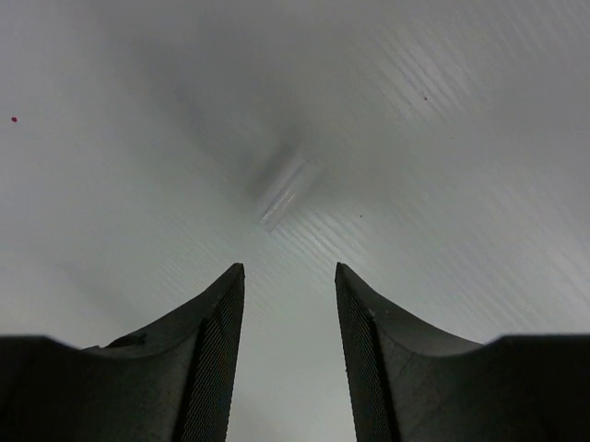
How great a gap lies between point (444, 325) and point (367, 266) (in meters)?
0.06

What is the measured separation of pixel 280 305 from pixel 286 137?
97mm

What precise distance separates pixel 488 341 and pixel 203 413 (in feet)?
0.62

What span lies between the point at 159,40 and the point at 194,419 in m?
0.16

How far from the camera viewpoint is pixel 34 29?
16.4cm

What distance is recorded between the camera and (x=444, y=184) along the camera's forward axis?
177 millimetres

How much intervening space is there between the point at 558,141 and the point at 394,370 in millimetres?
160

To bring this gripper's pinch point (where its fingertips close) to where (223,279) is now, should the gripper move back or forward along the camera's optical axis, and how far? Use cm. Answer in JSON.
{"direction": "back", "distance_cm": 2.4}

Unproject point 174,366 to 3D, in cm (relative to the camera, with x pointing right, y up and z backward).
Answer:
(-2.1, -2.5, -6.3)

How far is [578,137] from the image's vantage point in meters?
0.16

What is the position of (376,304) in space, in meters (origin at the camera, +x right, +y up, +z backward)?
(0.023, -0.023, -0.099)

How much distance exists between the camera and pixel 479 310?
20.3 cm

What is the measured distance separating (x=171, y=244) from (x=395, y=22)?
15.7 cm

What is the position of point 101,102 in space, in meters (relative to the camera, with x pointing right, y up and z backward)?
(-0.093, 0.058, -0.174)

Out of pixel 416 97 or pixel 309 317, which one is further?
pixel 309 317

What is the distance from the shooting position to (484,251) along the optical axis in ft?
0.62

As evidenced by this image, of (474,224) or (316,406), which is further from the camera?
(316,406)

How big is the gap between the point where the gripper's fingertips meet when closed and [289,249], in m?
0.05

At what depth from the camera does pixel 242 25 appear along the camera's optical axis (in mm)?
157

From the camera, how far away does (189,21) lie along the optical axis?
158 millimetres

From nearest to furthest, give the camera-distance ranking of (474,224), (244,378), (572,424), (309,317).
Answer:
(572,424) < (474,224) < (309,317) < (244,378)

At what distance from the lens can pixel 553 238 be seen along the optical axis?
0.18 metres

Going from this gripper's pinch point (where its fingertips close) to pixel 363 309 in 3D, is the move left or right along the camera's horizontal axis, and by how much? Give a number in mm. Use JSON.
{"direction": "right", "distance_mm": 20}

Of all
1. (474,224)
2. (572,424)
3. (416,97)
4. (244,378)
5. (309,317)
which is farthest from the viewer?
(244,378)

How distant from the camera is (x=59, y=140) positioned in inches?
7.21

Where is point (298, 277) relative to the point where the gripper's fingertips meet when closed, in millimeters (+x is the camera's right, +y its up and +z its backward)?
(5, -11, -55)

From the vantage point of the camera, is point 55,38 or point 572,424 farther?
point 55,38
